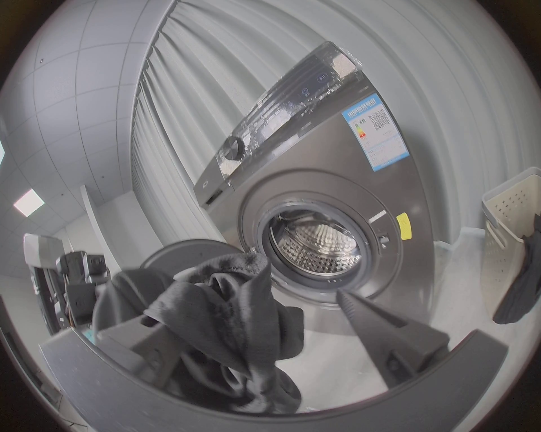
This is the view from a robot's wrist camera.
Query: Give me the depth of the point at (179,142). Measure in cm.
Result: Roughly 108.4 centimetres
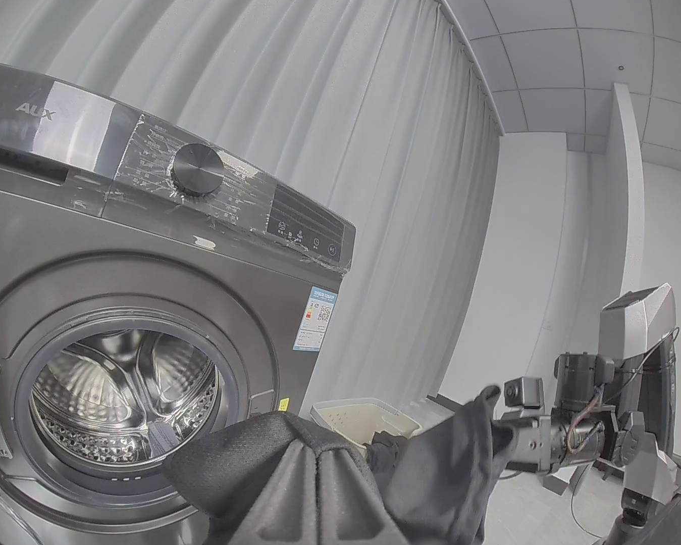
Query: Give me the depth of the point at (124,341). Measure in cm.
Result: Roughly 44.6 centimetres
